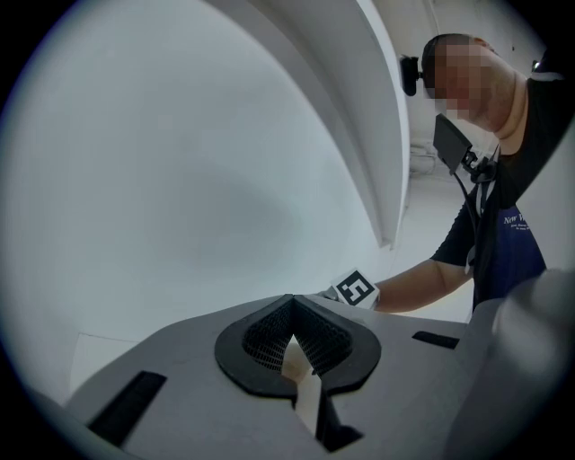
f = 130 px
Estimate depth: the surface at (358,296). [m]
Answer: 0.200
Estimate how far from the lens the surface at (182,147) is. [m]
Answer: 0.130
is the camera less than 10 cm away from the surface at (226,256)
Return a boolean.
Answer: False
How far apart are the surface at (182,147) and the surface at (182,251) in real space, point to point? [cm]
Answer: 13.8
